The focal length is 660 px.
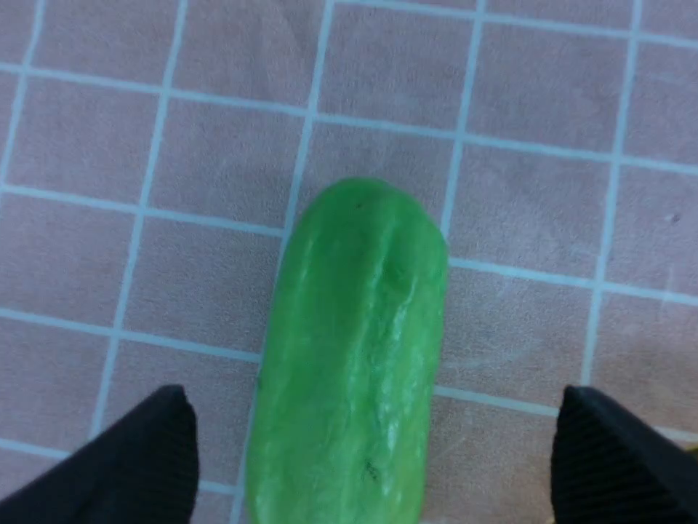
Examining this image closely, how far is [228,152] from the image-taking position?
0.221m

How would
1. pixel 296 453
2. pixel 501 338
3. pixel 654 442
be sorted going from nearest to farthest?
pixel 654 442 < pixel 296 453 < pixel 501 338

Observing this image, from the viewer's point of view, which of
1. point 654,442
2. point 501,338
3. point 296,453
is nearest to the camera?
point 654,442

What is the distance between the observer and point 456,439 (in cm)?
20.4

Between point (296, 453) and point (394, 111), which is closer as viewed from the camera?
point (296, 453)

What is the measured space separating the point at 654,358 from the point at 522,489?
5.8 cm

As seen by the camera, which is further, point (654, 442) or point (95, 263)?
point (95, 263)

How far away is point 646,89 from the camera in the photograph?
21.3 centimetres

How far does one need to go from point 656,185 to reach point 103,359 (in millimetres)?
187

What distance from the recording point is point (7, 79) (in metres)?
0.230

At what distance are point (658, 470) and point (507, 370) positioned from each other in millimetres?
121

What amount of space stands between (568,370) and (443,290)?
0.055m

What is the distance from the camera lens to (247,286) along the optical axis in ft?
0.706

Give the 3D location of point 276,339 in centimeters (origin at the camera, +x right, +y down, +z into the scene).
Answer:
(-2.0, 2.1, 17.8)

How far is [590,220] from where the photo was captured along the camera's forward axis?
0.685 feet

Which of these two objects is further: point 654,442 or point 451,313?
point 451,313

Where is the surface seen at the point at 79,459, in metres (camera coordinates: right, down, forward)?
(-0.036, 0.026, 0.088)

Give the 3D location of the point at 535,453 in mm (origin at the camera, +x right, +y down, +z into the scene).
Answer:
(58, 59, 202)

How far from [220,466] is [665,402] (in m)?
0.140

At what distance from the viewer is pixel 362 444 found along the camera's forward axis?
0.166 m

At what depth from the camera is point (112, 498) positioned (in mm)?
83

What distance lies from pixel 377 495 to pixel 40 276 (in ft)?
0.439

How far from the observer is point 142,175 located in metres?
0.222
